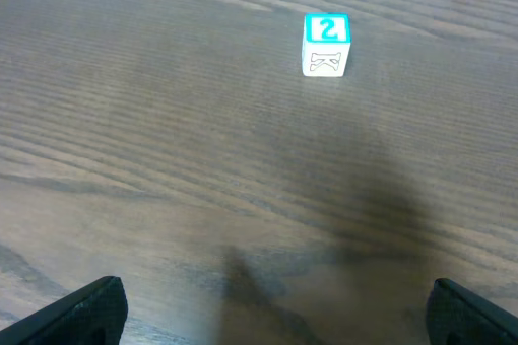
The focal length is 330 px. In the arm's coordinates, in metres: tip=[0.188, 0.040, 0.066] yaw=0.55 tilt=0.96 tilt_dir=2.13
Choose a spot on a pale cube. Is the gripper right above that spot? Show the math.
Pale cube: pixel (326, 27)
Where the gripper would land: (272, 321)
Gap right in the image ≈ 0.035 m
Gap up in the image ≈ 0.177 m
Image right, in the arm's axes = (cos(yaw), sin(yaw)) = (cos(0.55), sin(0.55)) = (0.853, 0.523)
Image up, in the arm's axes = (-sin(yaw), cos(yaw)) = (-0.523, 0.853)
Move = gap right × image right + gap up × image up = 0.035 × (0.853, 0.523) + 0.177 × (-0.523, 0.853) = (-0.063, 0.169) m
Goal = tip + move = (0.188, 0.040) + (-0.063, 0.169) = (0.125, 0.209) m
Length of the move = √((-0.063)² + 0.169²) = 0.180 m
Lined up (within 0.02 m)? 0.180 ≥ 0.02, so no
